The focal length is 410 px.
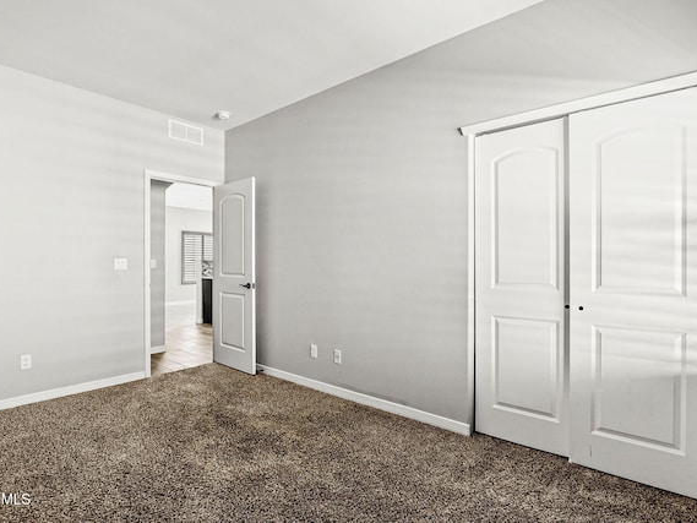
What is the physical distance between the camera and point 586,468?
2.37 metres

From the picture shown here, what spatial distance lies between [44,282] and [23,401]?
38.1 inches

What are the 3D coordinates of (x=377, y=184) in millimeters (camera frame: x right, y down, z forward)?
(231, -616, 3307)

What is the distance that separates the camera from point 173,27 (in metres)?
2.69

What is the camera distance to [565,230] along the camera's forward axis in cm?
248

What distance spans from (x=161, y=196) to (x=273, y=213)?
2042 mm

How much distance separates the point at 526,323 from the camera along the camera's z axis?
2.63 meters

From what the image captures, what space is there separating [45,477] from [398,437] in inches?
79.9

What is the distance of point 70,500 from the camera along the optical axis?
1.96 meters

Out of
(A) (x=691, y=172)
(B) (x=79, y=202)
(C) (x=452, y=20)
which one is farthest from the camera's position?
(B) (x=79, y=202)

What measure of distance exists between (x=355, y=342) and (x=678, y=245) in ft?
7.30

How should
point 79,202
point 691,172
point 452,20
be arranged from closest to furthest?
point 691,172 < point 452,20 < point 79,202

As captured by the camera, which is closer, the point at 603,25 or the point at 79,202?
the point at 603,25

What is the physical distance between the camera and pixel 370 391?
3.36m

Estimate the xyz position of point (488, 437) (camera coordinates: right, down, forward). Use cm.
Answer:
(92, 117, 276)

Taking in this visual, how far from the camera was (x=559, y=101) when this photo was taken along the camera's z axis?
2.46m

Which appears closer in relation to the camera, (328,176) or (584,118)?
(584,118)

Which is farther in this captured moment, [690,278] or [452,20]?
[452,20]

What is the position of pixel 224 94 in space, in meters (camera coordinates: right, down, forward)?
(-1.14, -1.53, 3.76)

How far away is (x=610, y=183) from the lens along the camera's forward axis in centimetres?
230

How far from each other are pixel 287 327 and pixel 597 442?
8.76ft

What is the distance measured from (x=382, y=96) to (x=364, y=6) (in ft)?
2.68

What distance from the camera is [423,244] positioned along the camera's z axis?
304 cm
